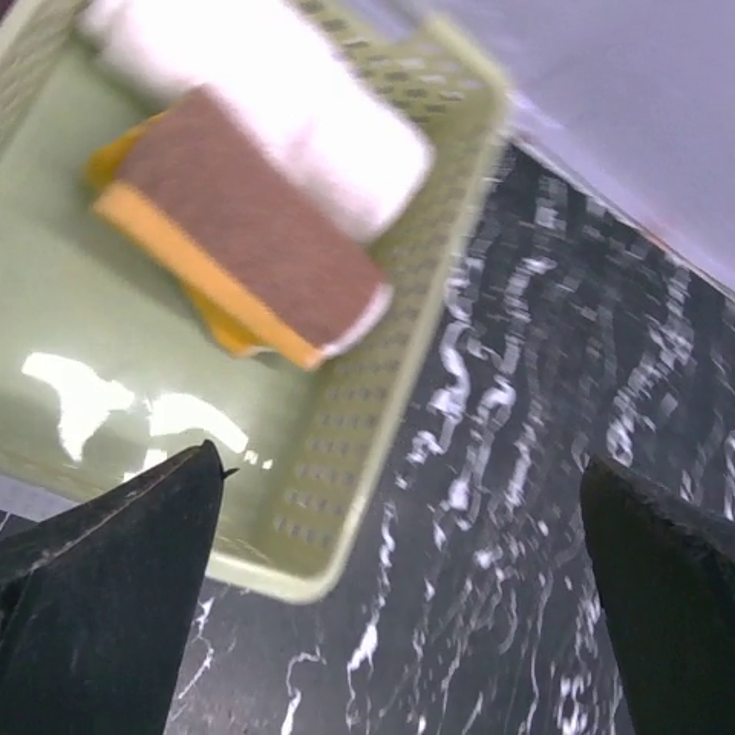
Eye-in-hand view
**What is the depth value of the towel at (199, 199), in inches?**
Roughly 11.1 in.

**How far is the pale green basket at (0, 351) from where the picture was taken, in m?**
Roughly 0.297 m.

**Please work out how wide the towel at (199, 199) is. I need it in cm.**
Roughly 6.8 cm.

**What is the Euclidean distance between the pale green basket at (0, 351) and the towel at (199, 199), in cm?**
Roughly 11.6 cm.

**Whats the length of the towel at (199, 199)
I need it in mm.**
Roughly 135 mm.

